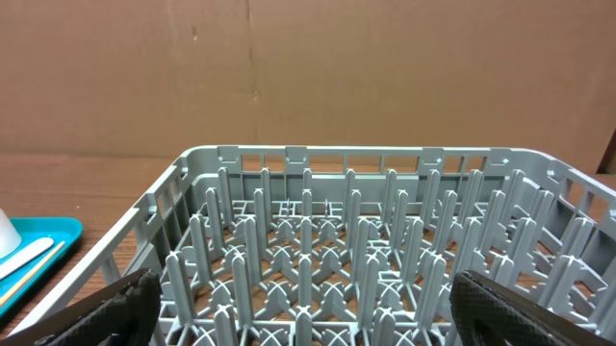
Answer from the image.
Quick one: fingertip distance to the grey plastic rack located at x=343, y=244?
30.6 cm
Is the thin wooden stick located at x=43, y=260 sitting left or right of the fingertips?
left
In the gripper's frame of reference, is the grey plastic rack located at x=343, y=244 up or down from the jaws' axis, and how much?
down: 17.4 cm
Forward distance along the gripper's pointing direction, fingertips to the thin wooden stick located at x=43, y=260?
20.8 cm
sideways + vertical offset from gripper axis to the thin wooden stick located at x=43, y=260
left: 30.4 cm, down: 17.1 cm
